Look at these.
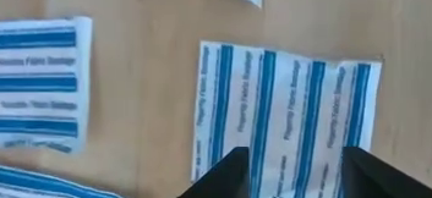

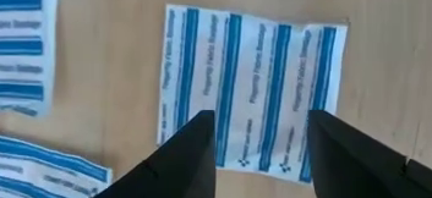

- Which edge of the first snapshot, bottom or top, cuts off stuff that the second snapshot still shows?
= bottom
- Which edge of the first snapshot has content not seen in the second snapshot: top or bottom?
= top
